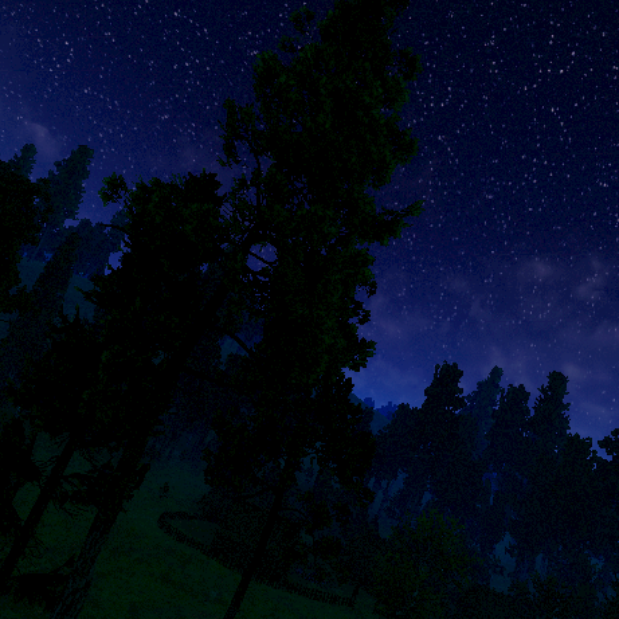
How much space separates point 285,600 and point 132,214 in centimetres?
5272

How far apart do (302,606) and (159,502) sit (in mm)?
33549

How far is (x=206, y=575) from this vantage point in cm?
5088

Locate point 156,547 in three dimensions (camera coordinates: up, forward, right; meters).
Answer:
(-29.37, 52.71, -18.90)

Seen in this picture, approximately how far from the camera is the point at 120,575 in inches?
1761

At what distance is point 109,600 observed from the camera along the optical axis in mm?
38958

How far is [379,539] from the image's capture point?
80262mm

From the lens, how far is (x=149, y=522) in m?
61.4

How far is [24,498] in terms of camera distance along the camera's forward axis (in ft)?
178

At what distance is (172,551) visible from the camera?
5321cm

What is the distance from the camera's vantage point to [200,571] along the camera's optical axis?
51208 mm

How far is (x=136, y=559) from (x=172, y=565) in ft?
14.1

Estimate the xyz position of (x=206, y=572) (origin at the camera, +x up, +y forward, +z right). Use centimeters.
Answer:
(-3168, 5147, -1246)

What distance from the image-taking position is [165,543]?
54.8 meters

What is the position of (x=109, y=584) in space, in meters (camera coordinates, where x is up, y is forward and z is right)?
(-27.03, 41.85, -19.63)
